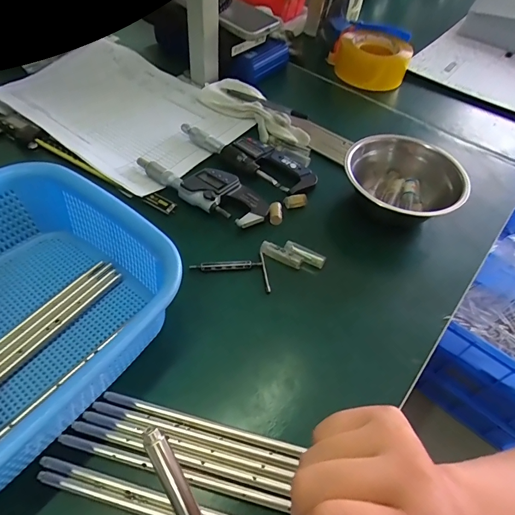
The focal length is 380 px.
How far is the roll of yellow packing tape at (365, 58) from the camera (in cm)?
62.1
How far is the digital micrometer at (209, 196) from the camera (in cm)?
42.4
